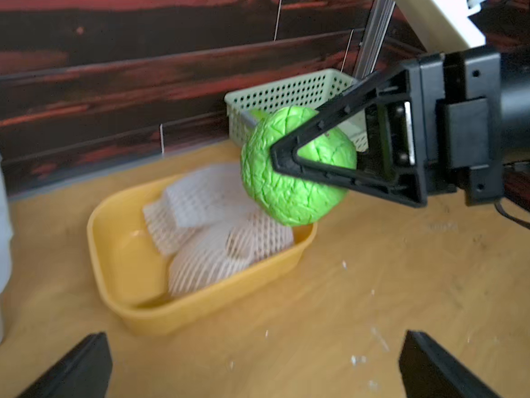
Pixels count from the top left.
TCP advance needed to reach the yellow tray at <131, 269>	0.21m
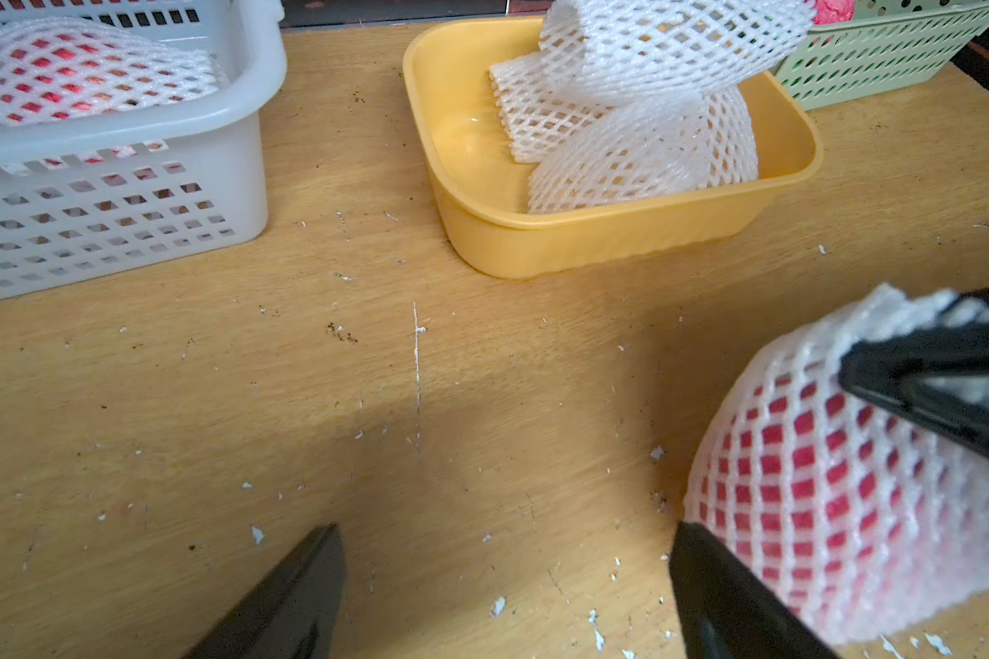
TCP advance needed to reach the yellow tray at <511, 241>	0.14m
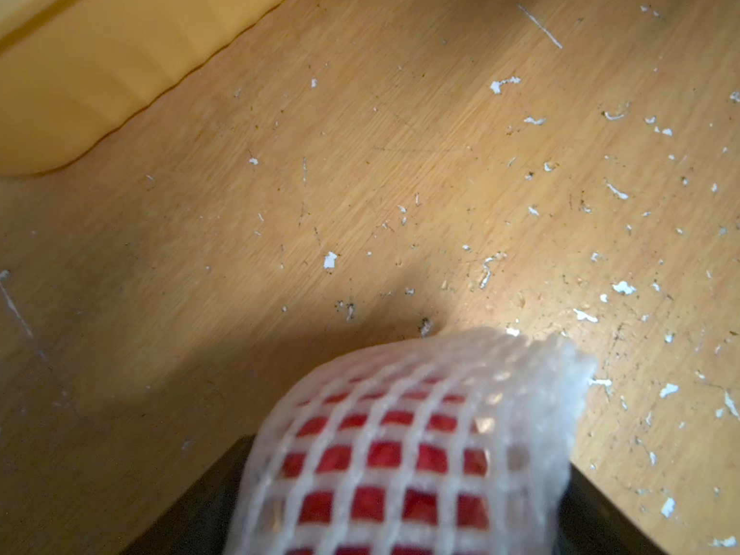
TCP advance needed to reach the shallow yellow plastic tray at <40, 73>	0.06m
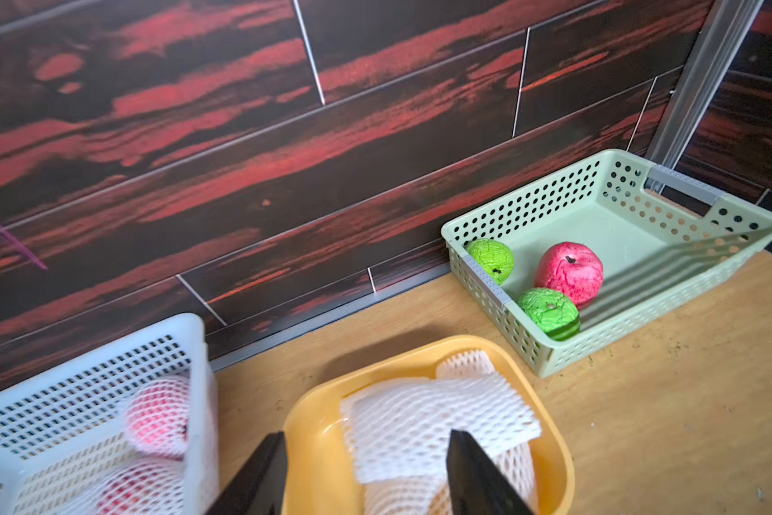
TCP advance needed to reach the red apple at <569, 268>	0.24m
